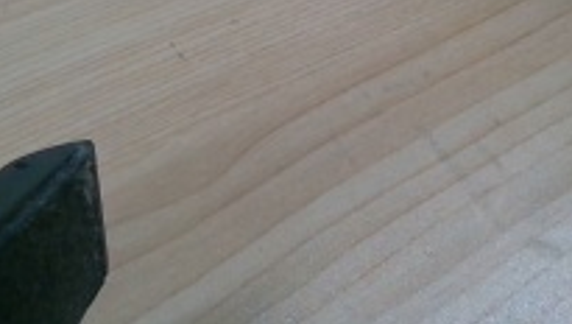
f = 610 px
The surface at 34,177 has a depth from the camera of 8.2 centimeters.
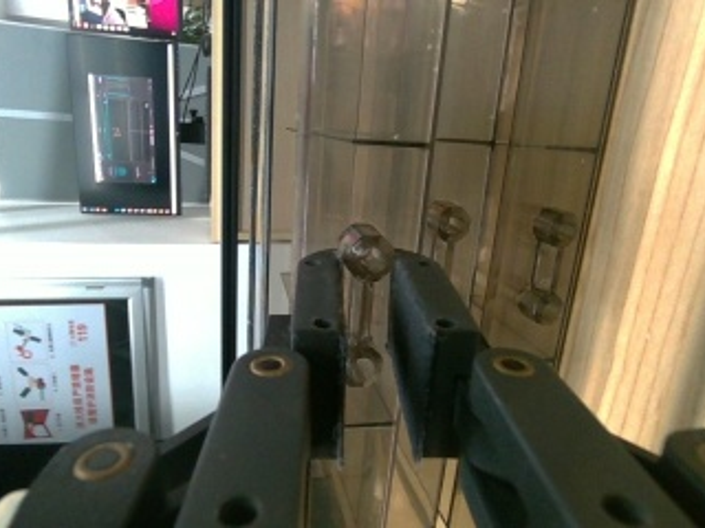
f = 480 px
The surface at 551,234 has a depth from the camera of 15.0 centimeters.
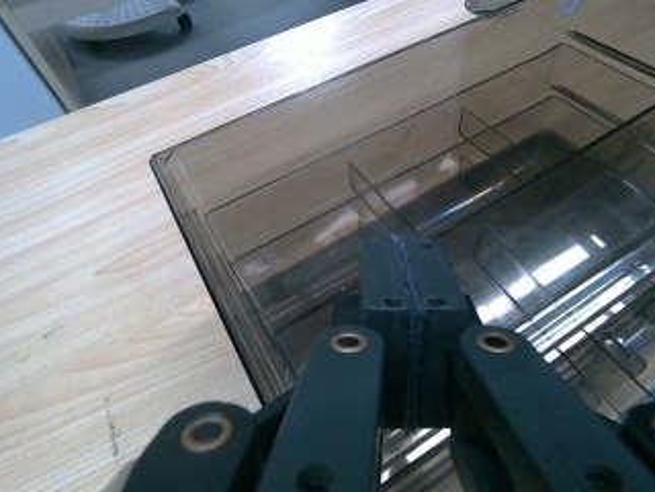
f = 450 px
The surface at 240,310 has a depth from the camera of 11.7 centimeters.
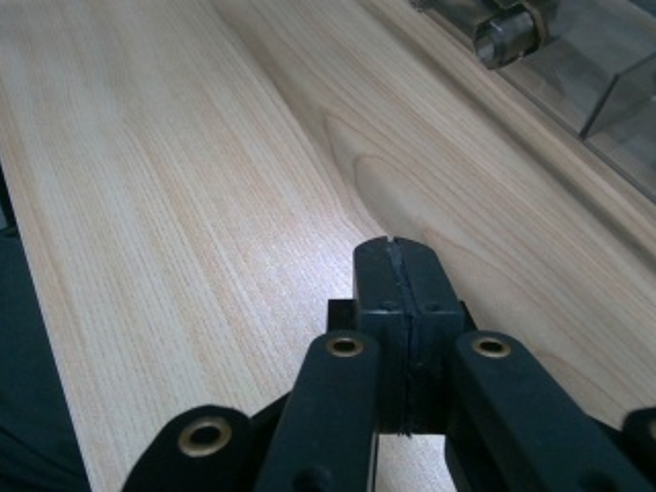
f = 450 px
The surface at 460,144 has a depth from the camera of 18.3 centimeters.
